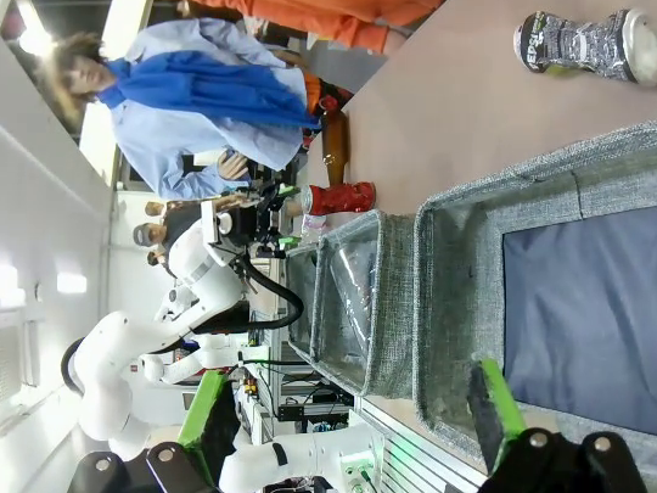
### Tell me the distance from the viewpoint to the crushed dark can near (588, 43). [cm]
About 26.2 centimeters

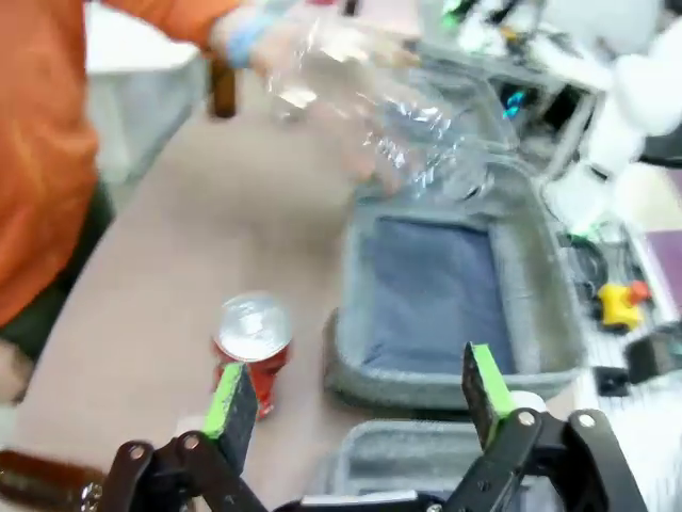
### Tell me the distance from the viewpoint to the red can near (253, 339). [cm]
About 24.5 centimeters

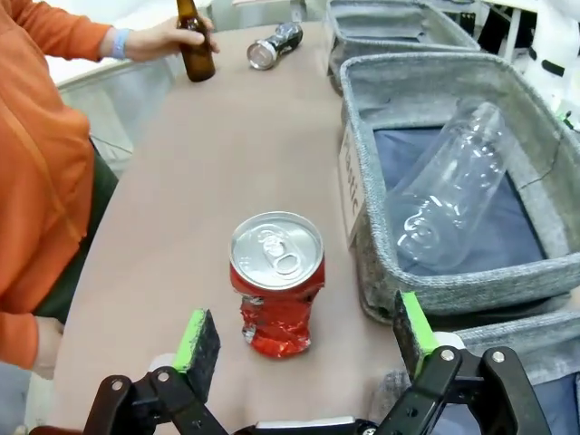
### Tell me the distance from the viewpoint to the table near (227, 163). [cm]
About 40.3 centimeters

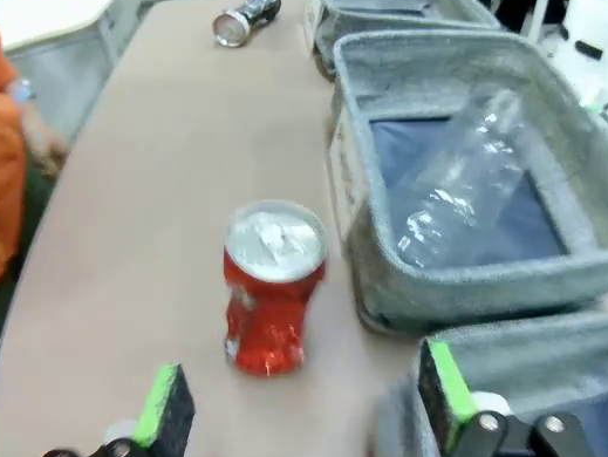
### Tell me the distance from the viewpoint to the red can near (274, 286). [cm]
About 19.9 centimeters

